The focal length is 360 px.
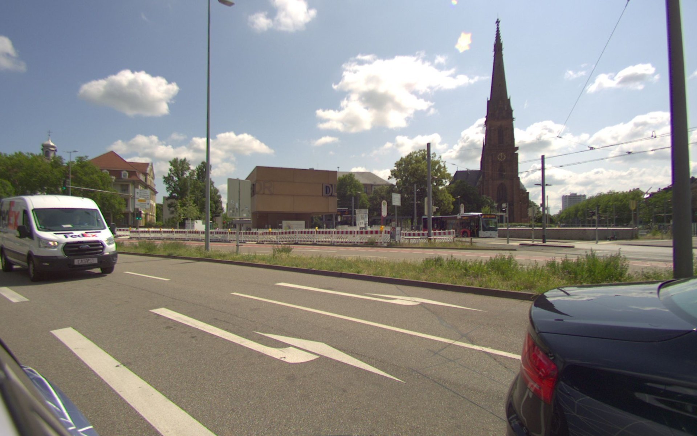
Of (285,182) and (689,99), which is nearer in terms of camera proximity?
(689,99)

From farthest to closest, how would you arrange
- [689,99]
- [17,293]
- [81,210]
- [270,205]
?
1. [270,205]
2. [81,210]
3. [17,293]
4. [689,99]

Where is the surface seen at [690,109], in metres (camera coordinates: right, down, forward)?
(6.40, -1.92, 6.67)

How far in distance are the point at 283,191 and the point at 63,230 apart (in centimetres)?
2874

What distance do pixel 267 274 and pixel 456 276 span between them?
5.28 meters

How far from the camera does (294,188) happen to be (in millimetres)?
39559

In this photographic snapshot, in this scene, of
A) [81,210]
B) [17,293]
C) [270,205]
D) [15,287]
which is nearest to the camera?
[17,293]

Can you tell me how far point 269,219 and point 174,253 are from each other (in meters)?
25.8

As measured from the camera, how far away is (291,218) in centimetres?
4287

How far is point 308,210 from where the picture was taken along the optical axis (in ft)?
131

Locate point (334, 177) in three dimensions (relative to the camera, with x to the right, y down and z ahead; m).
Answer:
(-0.99, -4.34, 41.24)

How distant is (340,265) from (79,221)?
9080mm

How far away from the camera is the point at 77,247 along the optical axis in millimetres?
10225

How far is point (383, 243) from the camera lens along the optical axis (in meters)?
23.6

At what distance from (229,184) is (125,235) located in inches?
1668

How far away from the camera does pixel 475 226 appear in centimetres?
4211

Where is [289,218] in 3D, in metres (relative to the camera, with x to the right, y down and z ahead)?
(-6.36, 0.24, 42.79)

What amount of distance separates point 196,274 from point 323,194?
3019cm

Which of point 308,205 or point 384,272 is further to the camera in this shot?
point 308,205

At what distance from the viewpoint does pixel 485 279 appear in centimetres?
812

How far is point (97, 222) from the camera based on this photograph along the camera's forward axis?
11525mm

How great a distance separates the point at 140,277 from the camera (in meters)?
10.1

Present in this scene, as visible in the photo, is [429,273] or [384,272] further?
[384,272]
